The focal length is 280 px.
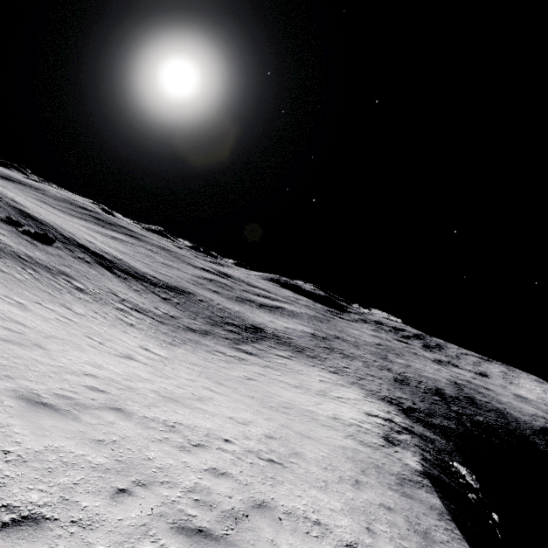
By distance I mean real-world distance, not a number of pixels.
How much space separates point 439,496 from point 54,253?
34.4 meters

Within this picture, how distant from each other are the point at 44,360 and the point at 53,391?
2.09 m

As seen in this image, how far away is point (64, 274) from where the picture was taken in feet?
76.4

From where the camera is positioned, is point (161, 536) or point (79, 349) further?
point (79, 349)

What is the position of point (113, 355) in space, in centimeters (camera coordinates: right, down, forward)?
(-686, 349, 1190)

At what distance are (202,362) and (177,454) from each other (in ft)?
45.0

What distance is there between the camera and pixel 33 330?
10010mm

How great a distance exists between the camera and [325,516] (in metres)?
6.32

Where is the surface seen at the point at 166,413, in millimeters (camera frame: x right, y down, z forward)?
(-3142, 4094, 8147)

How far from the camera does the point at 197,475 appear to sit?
5.74 metres

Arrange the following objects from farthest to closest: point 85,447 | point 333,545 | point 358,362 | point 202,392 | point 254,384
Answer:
point 358,362, point 254,384, point 202,392, point 333,545, point 85,447

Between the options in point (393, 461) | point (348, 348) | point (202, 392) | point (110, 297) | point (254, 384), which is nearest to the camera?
point (202, 392)

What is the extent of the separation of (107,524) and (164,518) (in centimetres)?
86

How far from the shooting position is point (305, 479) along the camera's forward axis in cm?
783

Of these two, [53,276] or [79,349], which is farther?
[53,276]

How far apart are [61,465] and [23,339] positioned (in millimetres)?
6520

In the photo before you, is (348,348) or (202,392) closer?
(202,392)

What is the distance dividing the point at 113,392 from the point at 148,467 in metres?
3.45

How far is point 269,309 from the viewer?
226ft

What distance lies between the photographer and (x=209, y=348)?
80.7 feet

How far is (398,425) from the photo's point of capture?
23551 mm

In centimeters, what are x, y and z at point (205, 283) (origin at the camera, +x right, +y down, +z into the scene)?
(-1628, 242, 6652)

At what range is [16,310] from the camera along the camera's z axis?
11193mm
